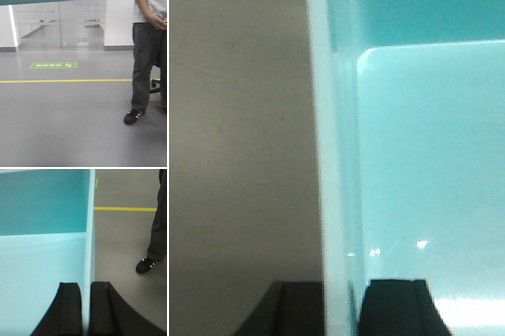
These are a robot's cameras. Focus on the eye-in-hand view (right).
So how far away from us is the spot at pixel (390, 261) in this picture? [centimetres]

Approximately 19.8 centimetres.

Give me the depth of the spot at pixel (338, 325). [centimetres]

It's about 8.5 centimetres away.

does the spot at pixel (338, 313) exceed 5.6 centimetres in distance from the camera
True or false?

True.

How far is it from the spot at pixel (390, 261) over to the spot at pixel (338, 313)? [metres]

Close to 0.113 metres.

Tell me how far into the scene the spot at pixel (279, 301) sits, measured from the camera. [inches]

I'd say 3.9 inches.

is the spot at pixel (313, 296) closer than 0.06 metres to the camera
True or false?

False.

